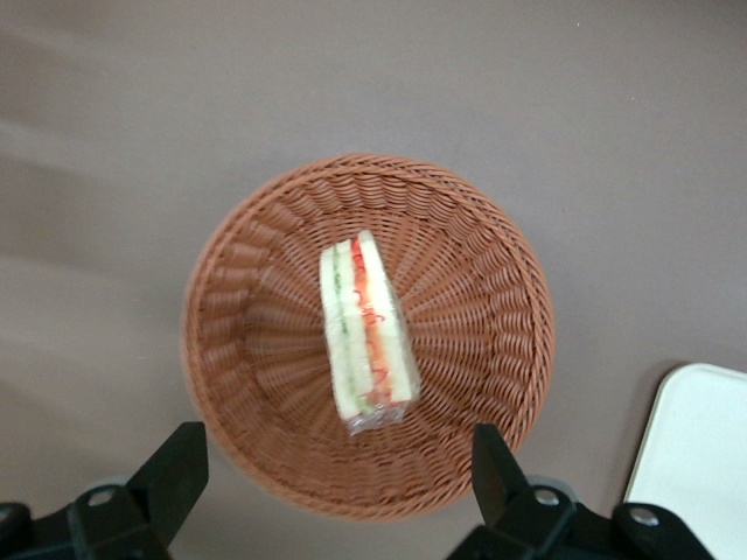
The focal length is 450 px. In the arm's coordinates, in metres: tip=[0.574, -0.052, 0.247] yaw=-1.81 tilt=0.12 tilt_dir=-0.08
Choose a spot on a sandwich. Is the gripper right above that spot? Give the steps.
Sandwich: at (367, 337)
Going straight down, the gripper lands at: (360, 357)
Error right in the image ≈ 0.003 m
Error up in the image ≈ 0.011 m
Image right, in the arm's axes = (cos(yaw), sin(yaw)) = (cos(-1.81), sin(-1.81)) = (-0.237, -0.972)
Image up, in the arm's axes = (-sin(yaw), cos(yaw)) = (0.972, -0.237)
Move = error right × image right + error up × image up = 0.003 × (-0.237, -0.972) + 0.011 × (0.972, -0.237) = (0.010, -0.006) m
Target = tip + move = (0.574, -0.052) + (0.010, -0.006) = (0.584, -0.058) m
Length of the move = √(0.010² + (-0.006)²) = 0.012 m
Lined up (within 0.02 m)? 0.012 < 0.02, so yes
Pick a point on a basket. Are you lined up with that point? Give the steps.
Basket: at (258, 350)
Going straight down, the gripper lands at: (360, 357)
Error right in the image ≈ -0.095 m
Error up in the image ≈ -0.015 m
Image right, in the arm's axes = (cos(yaw), sin(yaw)) = (cos(-1.81), sin(-1.81)) = (-0.237, -0.972)
Image up, in the arm's axes = (-sin(yaw), cos(yaw)) = (0.972, -0.237)
Move = error right × image right + error up × image up = -0.095 × (-0.237, -0.972) + (-0.015) × (0.972, -0.237) = (0.008, 0.096) m
Target = tip + move = (0.574, -0.052) + (0.008, 0.096) = (0.582, 0.044) m
Length of the move = √(0.008² + 0.096²) = 0.096 m
Lined up (within 0.02 m)? 0.096 ≥ 0.02, so no
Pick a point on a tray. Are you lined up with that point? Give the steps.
Tray: at (699, 454)
Going straight down, the gripper lands at: (360, 357)
Error right in the image ≈ 0.304 m
Error up in the image ≈ -0.119 m
Image right, in the arm's axes = (cos(yaw), sin(yaw)) = (cos(-1.81), sin(-1.81)) = (-0.237, -0.972)
Image up, in the arm's axes = (-sin(yaw), cos(yaw)) = (0.972, -0.237)
Move = error right × image right + error up × image up = 0.304 × (-0.237, -0.972) + (-0.119) × (0.972, -0.237) = (-0.188, -0.267) m
Target = tip + move = (0.574, -0.052) + (-0.188, -0.267) = (0.386, -0.319) m
Length of the move = √((-0.188)² + (-0.267)²) = 0.327 m
Lined up (within 0.02 m)? 0.327 ≥ 0.02, so no
